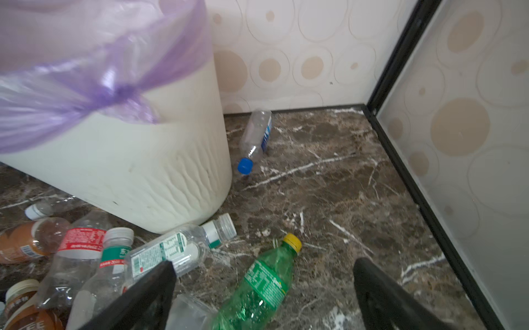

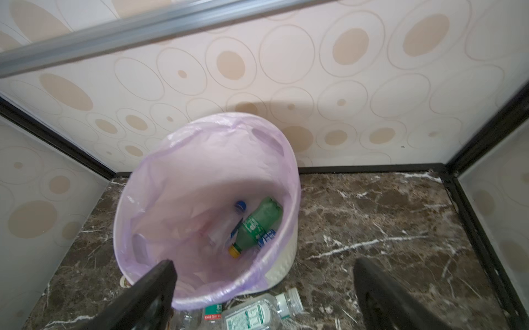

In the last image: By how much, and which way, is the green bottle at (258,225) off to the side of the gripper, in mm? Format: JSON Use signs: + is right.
{"right_mm": -12}
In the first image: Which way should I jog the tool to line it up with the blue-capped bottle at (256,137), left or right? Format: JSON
{"value": "left"}
